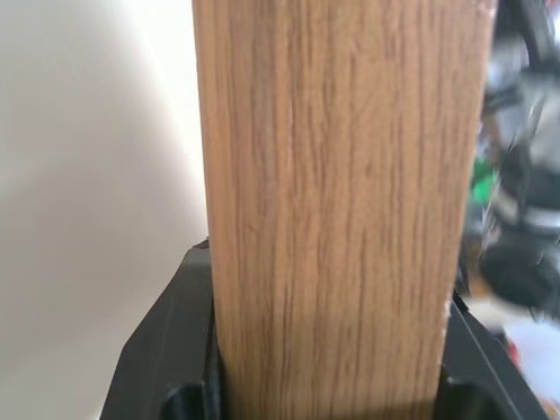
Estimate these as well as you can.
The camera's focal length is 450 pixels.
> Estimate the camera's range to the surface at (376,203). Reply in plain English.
The surface at (376,203) sits 0.051 metres from the camera.
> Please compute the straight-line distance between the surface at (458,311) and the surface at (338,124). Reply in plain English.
In the real scene, the surface at (458,311) and the surface at (338,124) are separated by 0.039 metres, point to point.
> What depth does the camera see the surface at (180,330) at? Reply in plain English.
The surface at (180,330) lies at roughly 0.062 metres from the camera.
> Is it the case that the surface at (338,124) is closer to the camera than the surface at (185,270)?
Yes
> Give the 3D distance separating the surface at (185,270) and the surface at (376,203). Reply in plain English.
The Euclidean distance from the surface at (185,270) to the surface at (376,203) measures 0.036 metres.
